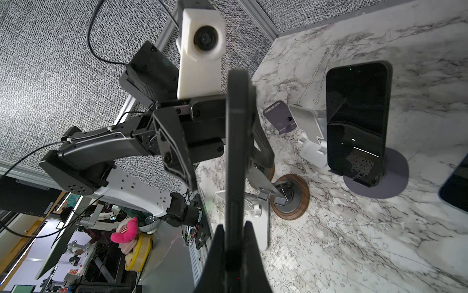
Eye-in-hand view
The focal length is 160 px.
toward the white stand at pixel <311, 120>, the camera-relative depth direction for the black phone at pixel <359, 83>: farther
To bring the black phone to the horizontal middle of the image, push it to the left.
